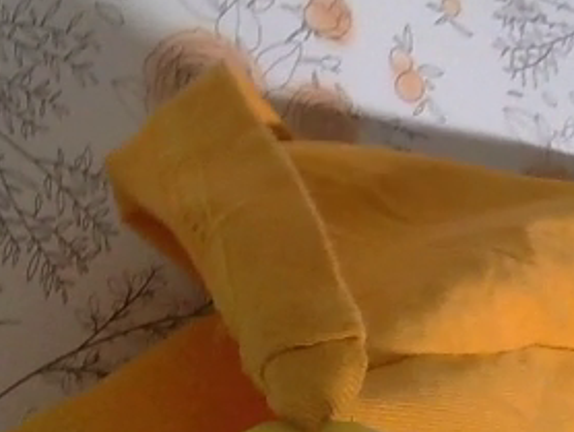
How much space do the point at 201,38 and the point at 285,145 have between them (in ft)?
0.138

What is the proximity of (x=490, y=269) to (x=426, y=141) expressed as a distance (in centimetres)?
7.6

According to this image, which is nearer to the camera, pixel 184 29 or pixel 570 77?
pixel 184 29

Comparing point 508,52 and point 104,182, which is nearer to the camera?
point 104,182

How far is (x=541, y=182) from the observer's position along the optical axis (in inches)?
11.09

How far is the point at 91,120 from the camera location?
0.734 ft

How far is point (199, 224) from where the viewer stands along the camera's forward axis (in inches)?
5.28

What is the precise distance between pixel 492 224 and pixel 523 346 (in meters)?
0.039

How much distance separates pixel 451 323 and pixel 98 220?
0.098 meters

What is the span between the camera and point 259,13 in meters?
0.258

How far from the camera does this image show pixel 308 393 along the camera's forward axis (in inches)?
3.84

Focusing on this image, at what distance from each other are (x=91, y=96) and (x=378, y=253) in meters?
0.093

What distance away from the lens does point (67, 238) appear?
0.704ft

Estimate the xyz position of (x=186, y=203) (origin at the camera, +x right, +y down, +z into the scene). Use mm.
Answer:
(-17, -2, 139)

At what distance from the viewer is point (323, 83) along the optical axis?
0.871 feet

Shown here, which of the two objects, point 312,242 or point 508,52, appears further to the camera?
point 508,52

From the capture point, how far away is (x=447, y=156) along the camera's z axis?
0.942 feet

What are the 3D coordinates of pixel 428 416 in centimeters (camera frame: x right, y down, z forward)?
(3.4, 4.7, 19.4)

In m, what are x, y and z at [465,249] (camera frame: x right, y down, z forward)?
(0.050, 0.009, 0.226)

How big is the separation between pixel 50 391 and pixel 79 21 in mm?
102

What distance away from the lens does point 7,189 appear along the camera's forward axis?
20.9 centimetres

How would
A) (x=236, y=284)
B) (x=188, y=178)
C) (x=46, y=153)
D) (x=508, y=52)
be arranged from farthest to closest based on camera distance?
(x=508, y=52), (x=46, y=153), (x=188, y=178), (x=236, y=284)

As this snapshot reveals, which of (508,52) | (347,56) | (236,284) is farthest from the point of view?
(508,52)
